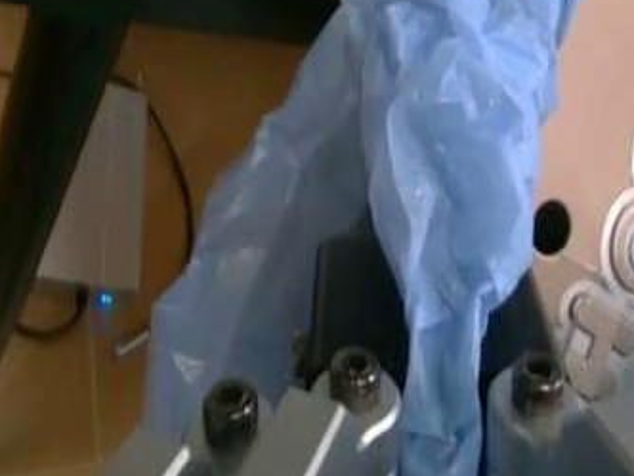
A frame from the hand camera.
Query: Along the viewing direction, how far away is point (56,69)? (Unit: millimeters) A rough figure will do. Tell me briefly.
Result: 319 mm.
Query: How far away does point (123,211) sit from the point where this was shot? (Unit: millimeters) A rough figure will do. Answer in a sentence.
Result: That's 917 mm.
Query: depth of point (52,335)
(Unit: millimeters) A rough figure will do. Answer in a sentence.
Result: That's 857 mm.
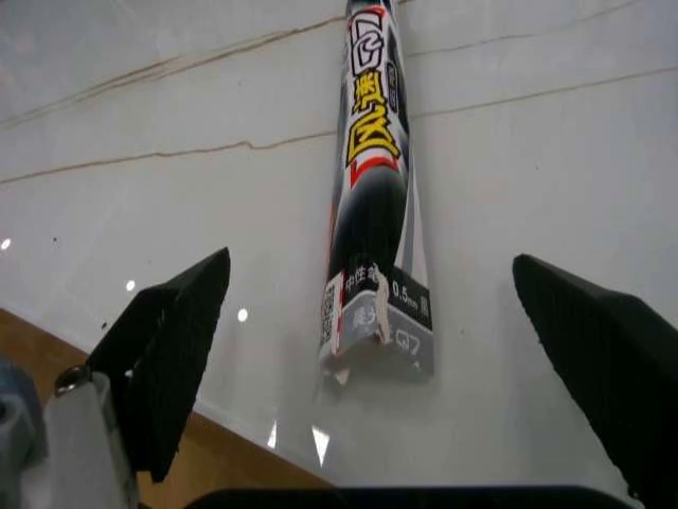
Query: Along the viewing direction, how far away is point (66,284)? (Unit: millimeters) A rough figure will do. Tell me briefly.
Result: 208 mm.
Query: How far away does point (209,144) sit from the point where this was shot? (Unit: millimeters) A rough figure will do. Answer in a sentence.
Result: That's 231 mm.
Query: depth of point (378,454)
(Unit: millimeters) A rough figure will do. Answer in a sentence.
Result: That's 116 mm.
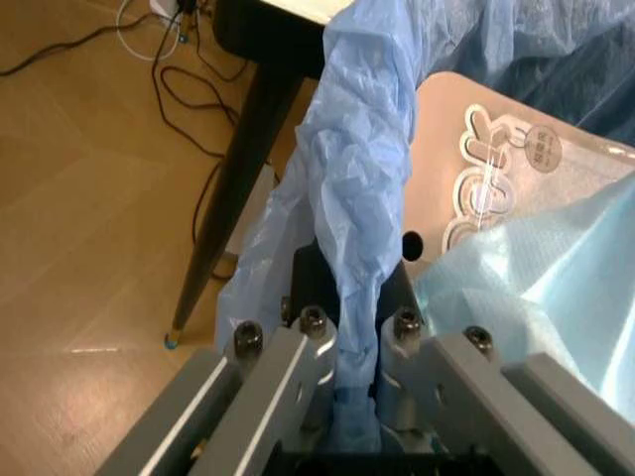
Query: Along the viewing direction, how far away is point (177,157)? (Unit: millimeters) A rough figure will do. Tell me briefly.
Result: 931 mm.
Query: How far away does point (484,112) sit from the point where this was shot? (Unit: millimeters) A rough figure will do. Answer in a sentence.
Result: That's 119 mm.
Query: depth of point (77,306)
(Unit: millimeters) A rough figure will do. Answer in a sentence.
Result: That's 717 mm.
